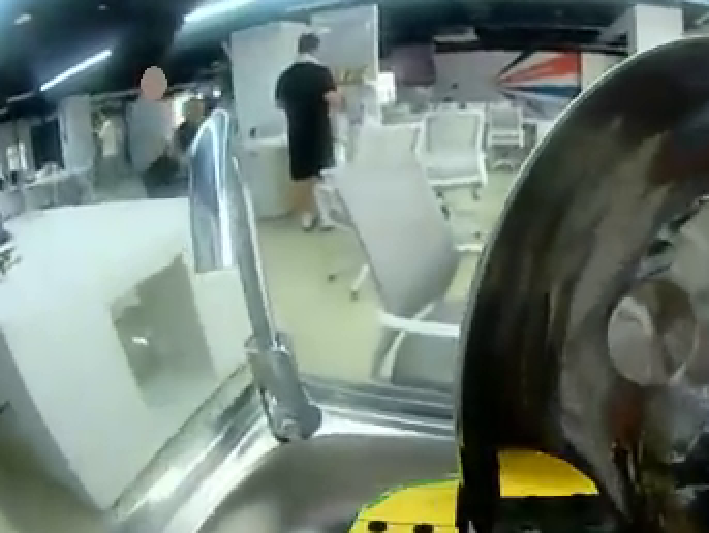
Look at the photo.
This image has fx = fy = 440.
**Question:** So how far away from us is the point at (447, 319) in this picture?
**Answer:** Estimated at 1.32 meters.

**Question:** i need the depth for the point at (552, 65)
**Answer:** Somewhere near 4.84 meters.

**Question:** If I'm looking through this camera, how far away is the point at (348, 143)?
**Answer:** Maybe 3.72 meters.

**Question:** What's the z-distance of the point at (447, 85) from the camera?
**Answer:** I'd say 5.36 meters.

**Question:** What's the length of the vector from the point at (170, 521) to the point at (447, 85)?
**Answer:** Looks like 5.83 meters.

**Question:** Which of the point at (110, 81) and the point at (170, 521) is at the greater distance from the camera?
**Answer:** The point at (110, 81) is further.

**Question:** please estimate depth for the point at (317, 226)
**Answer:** The depth is 3.86 meters.

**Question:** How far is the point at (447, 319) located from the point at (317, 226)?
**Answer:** It's about 2.66 meters.

